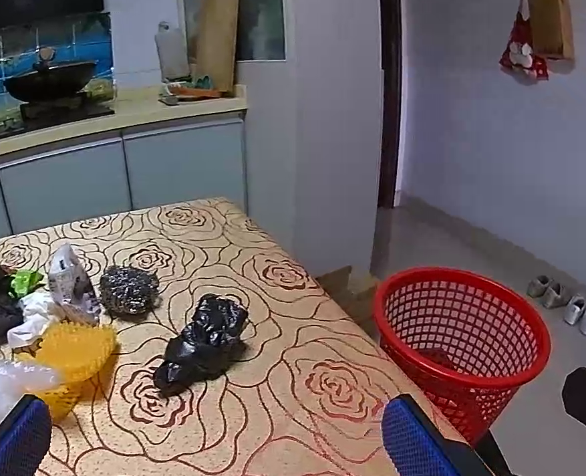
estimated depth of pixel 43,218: 0.987 meters
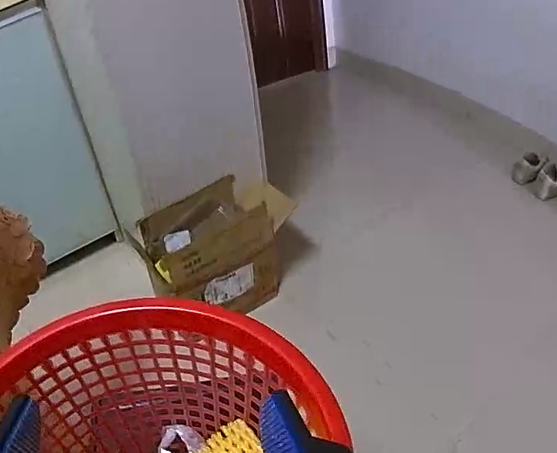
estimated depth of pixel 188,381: 0.270 meters
